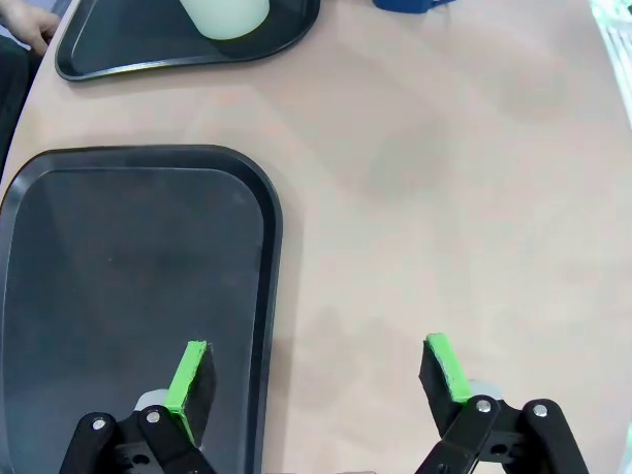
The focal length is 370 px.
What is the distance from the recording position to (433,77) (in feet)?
0.868

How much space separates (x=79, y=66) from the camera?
289 mm

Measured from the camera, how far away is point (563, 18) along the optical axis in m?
0.274

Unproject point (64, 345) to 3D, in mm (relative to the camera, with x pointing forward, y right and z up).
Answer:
(239, -197, -84)

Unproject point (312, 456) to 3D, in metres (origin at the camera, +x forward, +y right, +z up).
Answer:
(0.220, -0.003, -0.146)

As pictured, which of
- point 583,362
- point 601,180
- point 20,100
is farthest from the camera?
point 20,100

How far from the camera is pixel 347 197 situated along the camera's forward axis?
25.0cm

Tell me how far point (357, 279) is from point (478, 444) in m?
0.166

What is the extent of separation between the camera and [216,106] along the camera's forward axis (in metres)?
0.270

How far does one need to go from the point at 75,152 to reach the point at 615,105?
48.2cm

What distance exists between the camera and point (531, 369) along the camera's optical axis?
0.727ft

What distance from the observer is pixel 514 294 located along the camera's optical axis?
23.2 centimetres

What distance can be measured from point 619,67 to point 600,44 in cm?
3.0

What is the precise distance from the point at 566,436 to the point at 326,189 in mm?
207

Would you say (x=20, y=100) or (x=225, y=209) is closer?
(x=225, y=209)

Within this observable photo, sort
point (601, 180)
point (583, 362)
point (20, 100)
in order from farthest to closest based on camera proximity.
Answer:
point (20, 100), point (601, 180), point (583, 362)

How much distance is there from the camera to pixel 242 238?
0.810 feet

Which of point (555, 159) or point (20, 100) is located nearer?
point (555, 159)

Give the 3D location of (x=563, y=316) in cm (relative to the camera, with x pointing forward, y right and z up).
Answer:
(22.7, 18.0, -5.7)

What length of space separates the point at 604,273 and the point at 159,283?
0.334m

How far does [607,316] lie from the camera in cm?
22.4

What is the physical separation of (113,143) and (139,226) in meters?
0.082

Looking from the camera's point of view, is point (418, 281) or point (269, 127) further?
point (269, 127)
